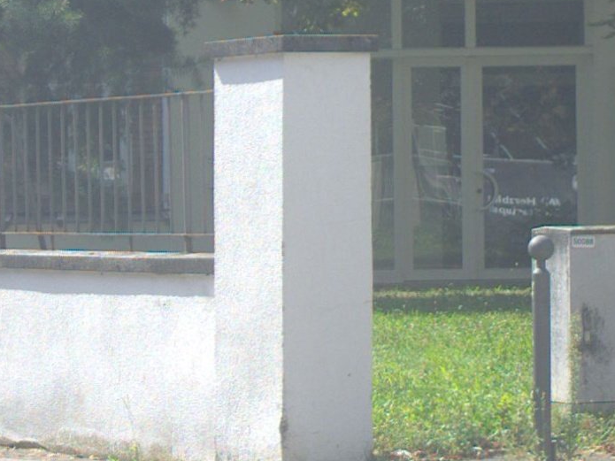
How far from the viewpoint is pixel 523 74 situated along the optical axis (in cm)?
3520

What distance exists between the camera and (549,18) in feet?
116

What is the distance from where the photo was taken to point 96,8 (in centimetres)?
2641

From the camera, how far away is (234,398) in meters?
13.5

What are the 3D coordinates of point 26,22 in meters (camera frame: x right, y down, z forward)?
(-2.49, -1.84, 26.86)

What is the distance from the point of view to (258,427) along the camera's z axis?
13.2 metres

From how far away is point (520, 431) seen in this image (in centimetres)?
1430

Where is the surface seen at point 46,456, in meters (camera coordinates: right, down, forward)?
(-1.29, 1.11, 14.99)

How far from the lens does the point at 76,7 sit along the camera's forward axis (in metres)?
26.2

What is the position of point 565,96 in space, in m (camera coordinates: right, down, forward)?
(3.28, -1.71, 39.18)

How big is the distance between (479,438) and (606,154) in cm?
2571

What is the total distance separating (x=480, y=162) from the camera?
34.6 meters

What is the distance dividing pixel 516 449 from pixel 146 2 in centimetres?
1284

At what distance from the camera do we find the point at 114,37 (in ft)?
87.1
